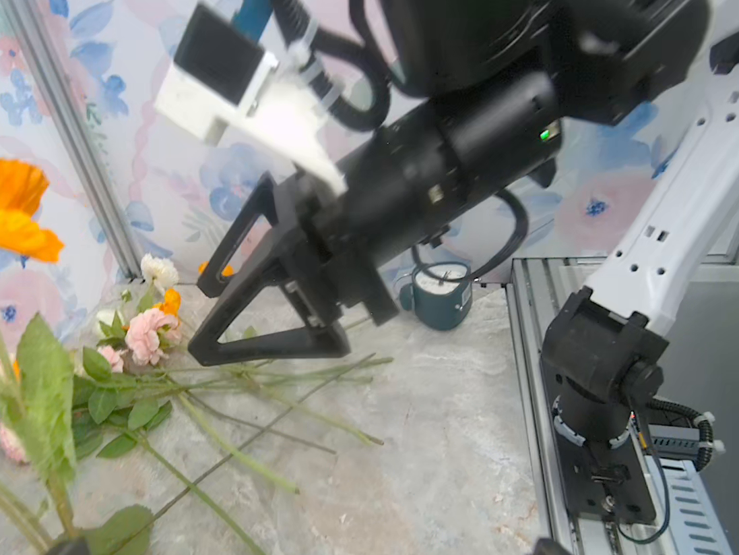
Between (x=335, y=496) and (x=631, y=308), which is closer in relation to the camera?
(x=631, y=308)

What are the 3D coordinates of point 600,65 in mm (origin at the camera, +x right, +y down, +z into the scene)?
(95, -83, 212)

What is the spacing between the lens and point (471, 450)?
495 mm

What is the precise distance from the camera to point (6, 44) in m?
0.608

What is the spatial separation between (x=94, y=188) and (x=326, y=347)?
0.737m

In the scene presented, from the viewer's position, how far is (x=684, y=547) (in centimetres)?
41.4

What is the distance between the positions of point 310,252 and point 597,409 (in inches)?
15.07

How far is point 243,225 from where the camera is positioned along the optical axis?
257 millimetres

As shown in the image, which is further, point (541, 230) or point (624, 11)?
point (541, 230)

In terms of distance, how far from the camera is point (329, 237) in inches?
8.07

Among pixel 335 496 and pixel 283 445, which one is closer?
pixel 335 496

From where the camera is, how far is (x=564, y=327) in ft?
1.446

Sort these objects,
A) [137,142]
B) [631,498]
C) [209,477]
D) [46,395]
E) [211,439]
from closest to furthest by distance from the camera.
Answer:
[46,395]
[631,498]
[209,477]
[211,439]
[137,142]

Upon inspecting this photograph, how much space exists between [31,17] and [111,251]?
0.369 metres

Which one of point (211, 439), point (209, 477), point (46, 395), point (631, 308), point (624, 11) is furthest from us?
point (211, 439)

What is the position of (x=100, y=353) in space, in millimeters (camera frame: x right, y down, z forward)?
(-351, 93, 540)

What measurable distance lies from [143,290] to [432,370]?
539mm

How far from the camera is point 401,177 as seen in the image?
211 millimetres

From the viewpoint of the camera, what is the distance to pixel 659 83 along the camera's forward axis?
0.228 metres

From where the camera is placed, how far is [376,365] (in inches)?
23.53

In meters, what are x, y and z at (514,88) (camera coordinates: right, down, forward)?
(0.061, -0.077, 0.213)

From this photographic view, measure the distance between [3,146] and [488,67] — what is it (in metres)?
0.721

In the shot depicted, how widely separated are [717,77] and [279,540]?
0.516m
